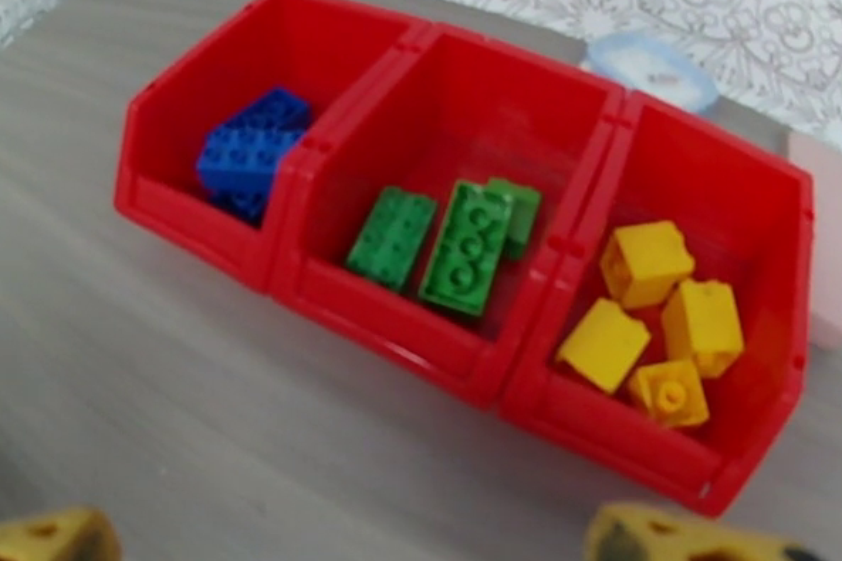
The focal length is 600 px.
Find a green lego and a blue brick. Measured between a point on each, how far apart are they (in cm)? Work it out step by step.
Green lego: pixel (476, 226), depth ≈ 29.8 cm
Blue brick: pixel (239, 159), depth ≈ 31.7 cm
Difference across the image ≈ 13.0 cm
Depth difference = 31.7 − 29.8 = 1.9 cm
Straight-line distance = √(difference across the image² + depth difference²) = √(13.0² + 1.9²) = 13.1 cm
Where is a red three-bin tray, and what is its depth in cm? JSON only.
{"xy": [425, 105], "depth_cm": 34.2}
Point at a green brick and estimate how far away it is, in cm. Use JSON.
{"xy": [527, 199], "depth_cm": 32.4}
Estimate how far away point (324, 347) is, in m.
0.30
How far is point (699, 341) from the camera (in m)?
0.25
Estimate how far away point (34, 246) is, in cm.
35.7
